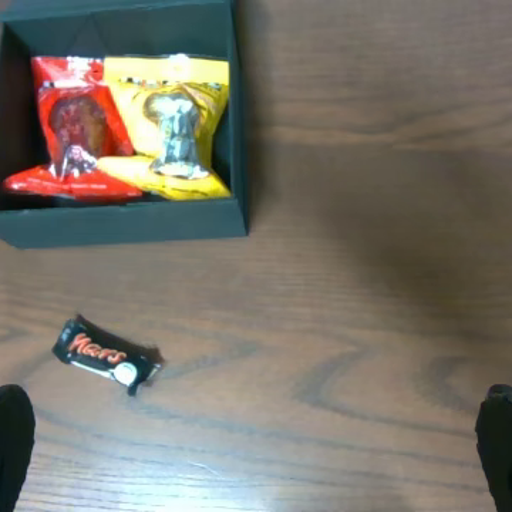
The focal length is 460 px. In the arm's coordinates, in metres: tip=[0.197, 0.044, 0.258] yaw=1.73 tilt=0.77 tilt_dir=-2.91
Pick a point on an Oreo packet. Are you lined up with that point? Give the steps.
Oreo packet: at (90, 349)
Spot straight below the gripper: (279, 417)
Gap right in the picture: about -0.144 m
Gap up in the picture: about 0.048 m
Picture right, in the arm's axes = (cos(yaw), sin(yaw)) = (cos(1.73), sin(1.73)) = (-0.159, 0.987)
Picture up, in the arm's axes = (-sin(yaw), cos(yaw)) = (-0.987, -0.159)
Move = gap right * picture right + gap up * picture up = -0.144 * (-0.159, 0.987) + 0.048 * (-0.987, -0.159) = (-0.024, -0.150) m
Goal = tip + move = (0.197, 0.044) + (-0.024, -0.150) = (0.173, -0.106) m
Length of the move = sqrt((-0.024)^2 + (-0.150)^2) = 0.152 m
Lined up (within 0.02 m)? 0.152 >= 0.02, so no
